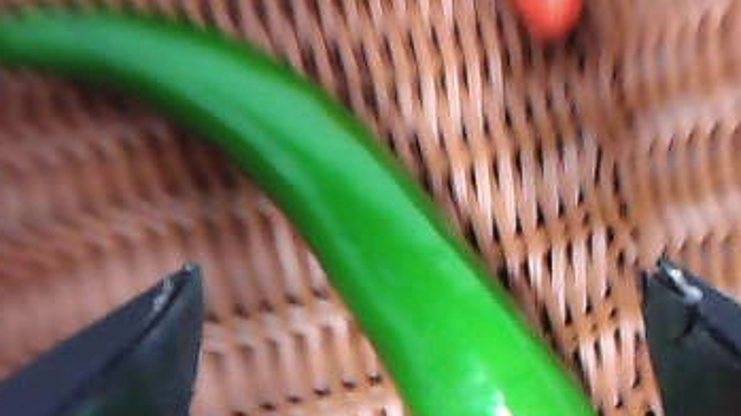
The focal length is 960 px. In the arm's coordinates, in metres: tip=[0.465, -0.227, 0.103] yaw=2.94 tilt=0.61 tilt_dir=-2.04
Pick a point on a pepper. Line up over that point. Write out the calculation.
Pepper: at (372, 226)
Where the gripper would land: (385, 331)
Offset right in the picture ≈ -0.002 m
Offset up in the picture ≈ 0.018 m
Picture right, in the arm's axes = (cos(yaw), sin(yaw)) = (cos(2.94), sin(2.94)) = (-0.980, 0.200)
Picture up, in the arm's axes = (-sin(yaw), cos(yaw)) = (-0.200, -0.980)
Move = offset right * picture right + offset up * picture up = -0.002 * (-0.980, 0.200) + 0.018 * (-0.200, -0.980) = (-0.002, -0.018) m
New position = tip + move = (0.465, -0.227) + (-0.002, -0.018) = (0.463, -0.245) m
Length of the move = sqrt((-0.002)^2 + (-0.018)^2) = 0.018 m
Lined up already (within 0.02 m)? 0.018 < 0.02, so yes
